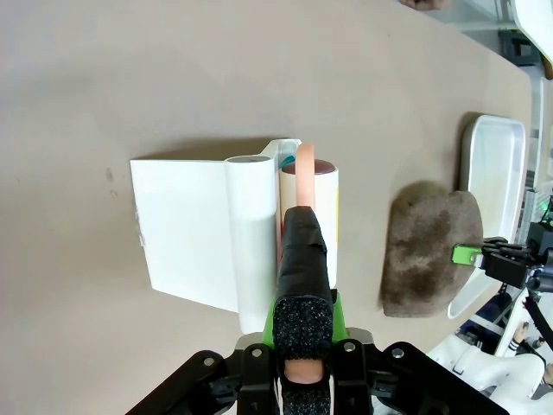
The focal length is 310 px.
[request] Tell me how far into the scene the stand seen at (200,225) sits, measured from the camera. In centimetres, please. Say it as you would aloud.
[reply] nineteen centimetres
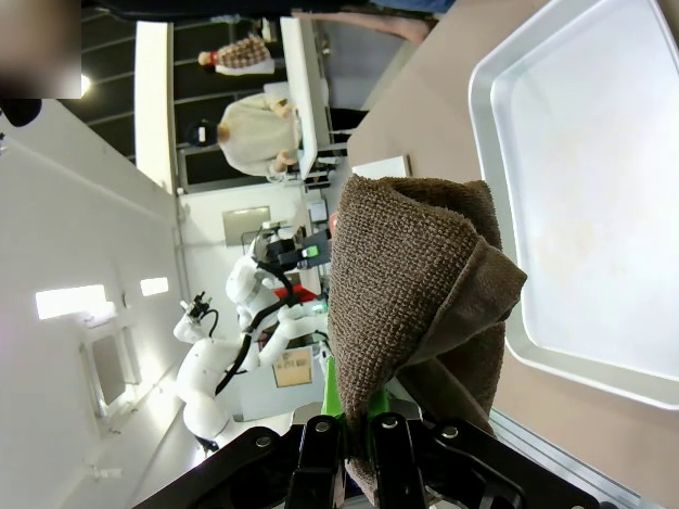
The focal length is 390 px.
[request] Tell me how far into the scene the spot at pixel (117,297) sits, measured from the camera. In centimetres, please. Say it as you would aloud.
[reply] three hundred nineteen centimetres
